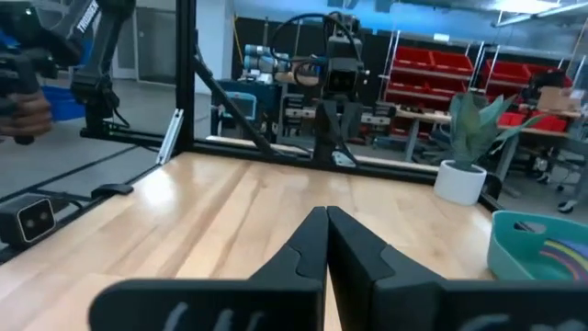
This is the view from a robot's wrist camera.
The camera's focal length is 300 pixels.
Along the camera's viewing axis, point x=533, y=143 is 11 ft out.
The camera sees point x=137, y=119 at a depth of 13 ft.
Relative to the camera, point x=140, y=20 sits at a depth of 17 ft.
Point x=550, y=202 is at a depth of 10 ft.
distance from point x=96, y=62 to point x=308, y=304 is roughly 3 ft
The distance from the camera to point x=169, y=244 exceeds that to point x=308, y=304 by 1 ft.
